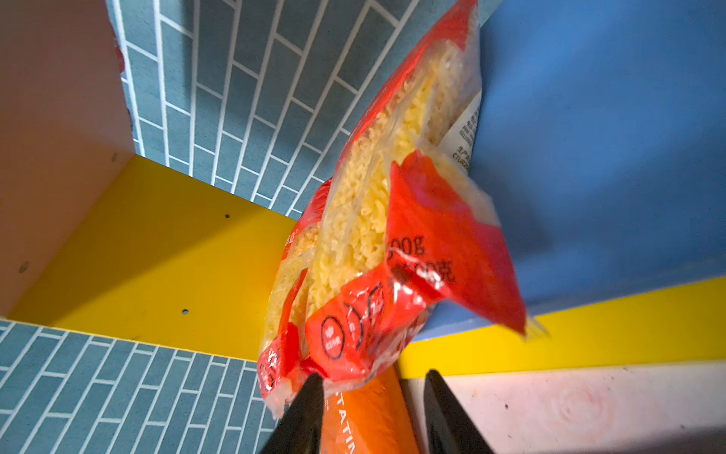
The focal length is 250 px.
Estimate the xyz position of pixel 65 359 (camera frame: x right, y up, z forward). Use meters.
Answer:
(-0.627, -0.236, 0.527)

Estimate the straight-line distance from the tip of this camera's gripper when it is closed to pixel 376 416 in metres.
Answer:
0.240

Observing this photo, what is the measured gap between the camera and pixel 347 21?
0.969ft

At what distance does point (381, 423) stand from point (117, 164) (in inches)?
16.23

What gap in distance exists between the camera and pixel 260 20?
0.301 metres

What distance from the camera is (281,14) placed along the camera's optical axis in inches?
11.60

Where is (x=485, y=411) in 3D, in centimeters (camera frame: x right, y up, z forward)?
(10.9, -15.3, 24.0)

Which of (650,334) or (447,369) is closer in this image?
(650,334)

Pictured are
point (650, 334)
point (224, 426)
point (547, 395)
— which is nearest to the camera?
point (650, 334)

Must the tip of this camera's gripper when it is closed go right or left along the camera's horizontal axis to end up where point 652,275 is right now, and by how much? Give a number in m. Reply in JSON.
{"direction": "right", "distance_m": 0.085}

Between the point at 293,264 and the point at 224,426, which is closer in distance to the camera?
the point at 293,264

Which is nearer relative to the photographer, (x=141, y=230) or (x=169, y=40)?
(x=141, y=230)

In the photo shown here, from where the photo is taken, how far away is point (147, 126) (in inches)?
17.19

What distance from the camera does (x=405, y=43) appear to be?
308mm

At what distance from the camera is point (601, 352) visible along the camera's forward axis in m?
0.175

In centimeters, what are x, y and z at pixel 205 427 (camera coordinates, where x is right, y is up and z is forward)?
(-38.6, -42.0, 60.2)

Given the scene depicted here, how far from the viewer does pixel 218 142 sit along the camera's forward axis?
0.450 m

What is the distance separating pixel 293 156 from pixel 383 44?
9.14 inches

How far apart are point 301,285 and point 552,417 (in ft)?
0.704

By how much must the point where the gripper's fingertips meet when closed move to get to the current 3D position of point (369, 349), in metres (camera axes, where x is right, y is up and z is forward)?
(0.002, 0.005, 0.017)

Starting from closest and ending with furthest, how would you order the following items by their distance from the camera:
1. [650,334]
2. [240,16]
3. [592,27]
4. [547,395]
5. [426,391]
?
[426,391]
[592,27]
[650,334]
[547,395]
[240,16]

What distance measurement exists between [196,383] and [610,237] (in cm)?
80.9

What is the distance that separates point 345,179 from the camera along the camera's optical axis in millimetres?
177

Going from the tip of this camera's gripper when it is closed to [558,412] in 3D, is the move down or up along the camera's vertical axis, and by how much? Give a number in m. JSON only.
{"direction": "down", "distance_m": 0.074}

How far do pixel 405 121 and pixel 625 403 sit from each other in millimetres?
218

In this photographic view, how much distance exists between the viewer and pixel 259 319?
331mm

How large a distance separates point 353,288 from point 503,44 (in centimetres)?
17.0
